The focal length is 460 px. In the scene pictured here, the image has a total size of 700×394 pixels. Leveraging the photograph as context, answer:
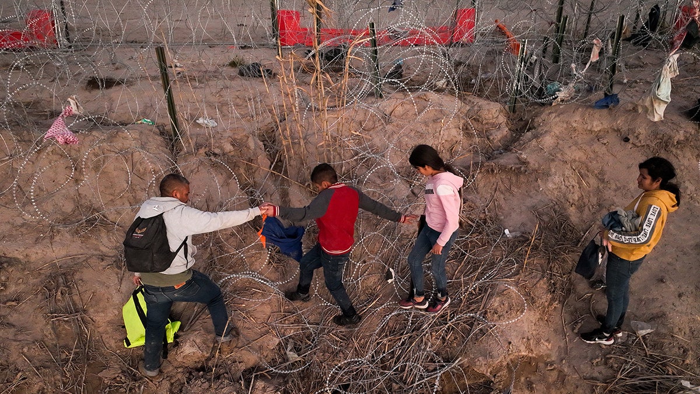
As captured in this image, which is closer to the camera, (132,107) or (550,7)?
(132,107)

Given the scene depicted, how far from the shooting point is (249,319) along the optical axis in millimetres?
3514

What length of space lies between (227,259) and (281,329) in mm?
784

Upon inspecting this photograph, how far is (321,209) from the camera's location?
9.27 ft

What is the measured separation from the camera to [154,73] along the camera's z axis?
5.73m

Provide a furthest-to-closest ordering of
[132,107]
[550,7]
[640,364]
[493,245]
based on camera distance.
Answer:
[550,7]
[132,107]
[493,245]
[640,364]

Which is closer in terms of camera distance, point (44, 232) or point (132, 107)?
point (44, 232)

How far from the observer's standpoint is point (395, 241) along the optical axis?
3986mm

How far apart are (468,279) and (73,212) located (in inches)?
133

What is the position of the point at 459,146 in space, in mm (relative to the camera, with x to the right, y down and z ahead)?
(1164, -531, 4848)

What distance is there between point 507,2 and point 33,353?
245 inches

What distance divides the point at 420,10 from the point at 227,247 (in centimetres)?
460

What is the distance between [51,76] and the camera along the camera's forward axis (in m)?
5.40

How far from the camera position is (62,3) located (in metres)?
6.35

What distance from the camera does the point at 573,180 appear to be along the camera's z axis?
4465 millimetres

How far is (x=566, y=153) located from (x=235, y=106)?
3.49 m

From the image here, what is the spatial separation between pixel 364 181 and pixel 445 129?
1193 mm

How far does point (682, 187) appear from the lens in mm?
4262

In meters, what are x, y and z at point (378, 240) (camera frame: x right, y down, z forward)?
(0.25, 0.38, 4.00)

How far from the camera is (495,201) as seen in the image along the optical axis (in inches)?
174

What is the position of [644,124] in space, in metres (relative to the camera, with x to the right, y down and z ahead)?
(2.88, -0.71, 4.46)

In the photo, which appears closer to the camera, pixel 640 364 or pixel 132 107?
pixel 640 364

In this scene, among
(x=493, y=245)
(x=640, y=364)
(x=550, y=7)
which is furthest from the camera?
(x=550, y=7)
